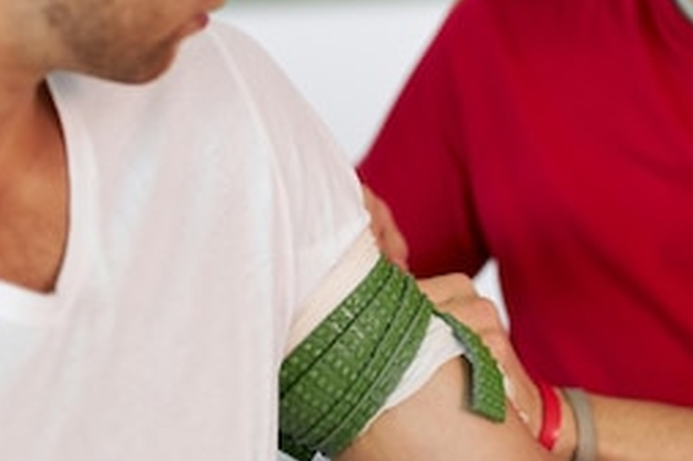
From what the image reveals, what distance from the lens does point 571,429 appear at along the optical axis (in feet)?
5.04

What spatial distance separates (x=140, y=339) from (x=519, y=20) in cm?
73

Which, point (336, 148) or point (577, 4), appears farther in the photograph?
point (577, 4)

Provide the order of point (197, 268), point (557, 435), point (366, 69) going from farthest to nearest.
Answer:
point (366, 69) → point (557, 435) → point (197, 268)

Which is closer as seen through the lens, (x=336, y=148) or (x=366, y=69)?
(x=336, y=148)

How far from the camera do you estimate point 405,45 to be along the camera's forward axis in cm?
442

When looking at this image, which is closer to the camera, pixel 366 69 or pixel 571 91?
pixel 571 91

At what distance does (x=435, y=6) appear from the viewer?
4.49 metres

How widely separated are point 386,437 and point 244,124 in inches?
8.4

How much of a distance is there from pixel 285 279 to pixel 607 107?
56 cm

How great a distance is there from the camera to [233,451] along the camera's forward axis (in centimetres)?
118

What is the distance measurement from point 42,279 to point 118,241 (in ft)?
0.18

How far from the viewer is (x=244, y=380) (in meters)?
1.20

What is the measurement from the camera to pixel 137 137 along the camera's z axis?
3.94 feet

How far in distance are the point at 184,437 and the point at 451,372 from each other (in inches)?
9.0

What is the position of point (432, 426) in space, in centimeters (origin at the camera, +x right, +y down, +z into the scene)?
(5, 12, 132)

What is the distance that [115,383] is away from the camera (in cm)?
112

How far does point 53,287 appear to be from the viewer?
111cm

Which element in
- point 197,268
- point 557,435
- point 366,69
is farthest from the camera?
point 366,69

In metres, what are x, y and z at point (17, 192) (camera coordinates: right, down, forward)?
(-0.17, -0.02, 1.14)

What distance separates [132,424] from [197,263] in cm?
10

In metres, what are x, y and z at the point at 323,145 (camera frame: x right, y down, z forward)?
(-0.01, -0.05, 1.31)

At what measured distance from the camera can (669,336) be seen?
5.54ft
